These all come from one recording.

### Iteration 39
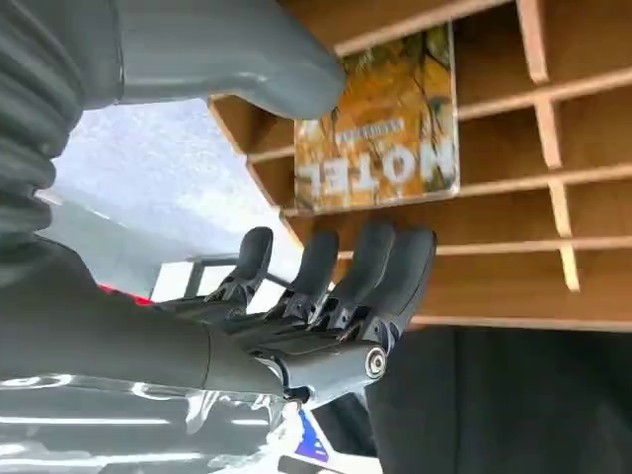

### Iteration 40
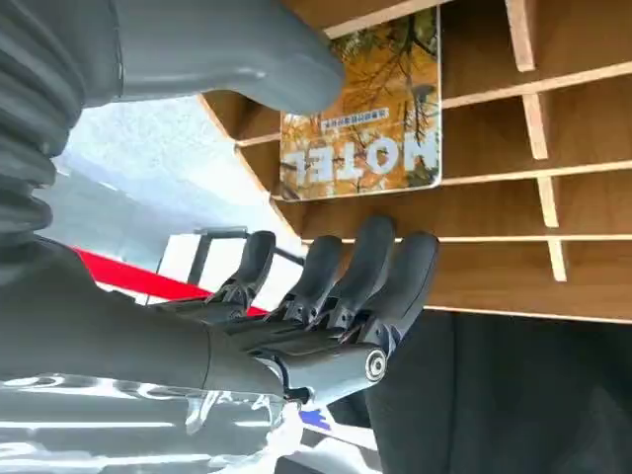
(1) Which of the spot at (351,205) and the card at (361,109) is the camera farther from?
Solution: The spot at (351,205).
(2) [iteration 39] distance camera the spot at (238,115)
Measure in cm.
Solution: Approximately 16.7 centimeters.
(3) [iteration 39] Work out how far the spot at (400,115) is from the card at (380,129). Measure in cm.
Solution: Approximately 0.7 centimeters.
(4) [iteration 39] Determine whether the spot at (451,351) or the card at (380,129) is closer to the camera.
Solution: The card at (380,129).
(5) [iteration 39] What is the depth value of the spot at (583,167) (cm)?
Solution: Approximately 11.6 centimeters.
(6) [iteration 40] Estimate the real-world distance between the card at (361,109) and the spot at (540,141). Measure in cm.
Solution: Approximately 5.2 centimeters.
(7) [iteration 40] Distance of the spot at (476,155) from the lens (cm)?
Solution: Approximately 13.3 centimeters.
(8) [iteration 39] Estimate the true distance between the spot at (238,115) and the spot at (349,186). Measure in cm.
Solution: Approximately 5.9 centimeters.
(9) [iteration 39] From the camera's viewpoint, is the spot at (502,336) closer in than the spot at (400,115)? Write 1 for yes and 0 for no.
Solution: 0
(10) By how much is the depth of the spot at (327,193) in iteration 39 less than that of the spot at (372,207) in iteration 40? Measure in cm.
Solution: 4.2 centimeters.
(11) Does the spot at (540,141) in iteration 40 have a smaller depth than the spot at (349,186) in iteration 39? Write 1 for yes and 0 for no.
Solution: 1
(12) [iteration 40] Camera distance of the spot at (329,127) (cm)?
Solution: Approximately 13.7 centimeters.
